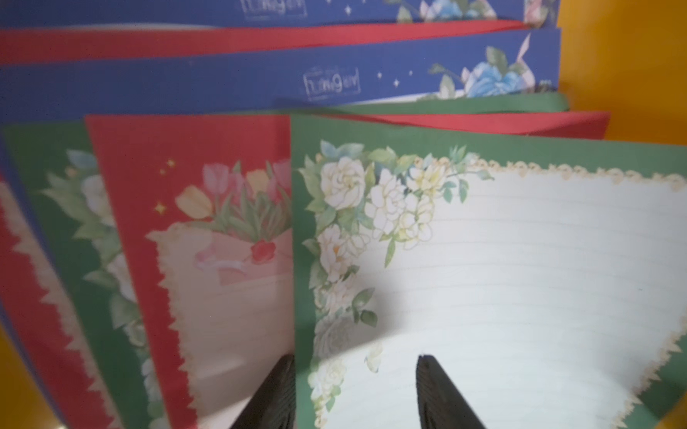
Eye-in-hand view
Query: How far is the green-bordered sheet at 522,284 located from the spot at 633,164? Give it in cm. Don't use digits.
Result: five centimetres
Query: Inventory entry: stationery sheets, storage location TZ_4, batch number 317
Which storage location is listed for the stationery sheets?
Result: TZ_4
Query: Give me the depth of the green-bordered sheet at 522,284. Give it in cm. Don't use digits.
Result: ten centimetres
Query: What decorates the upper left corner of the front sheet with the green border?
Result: It has a printed cluster of pale, whitish flowers with green leaves.
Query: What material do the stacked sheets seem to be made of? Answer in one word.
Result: Paper
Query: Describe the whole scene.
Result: Several decorative sheets with floral prints and green, red and blue borders lie overlapping on a yellow-orange surface. Two dark gripper fingertips poke in at the bottom of the view.
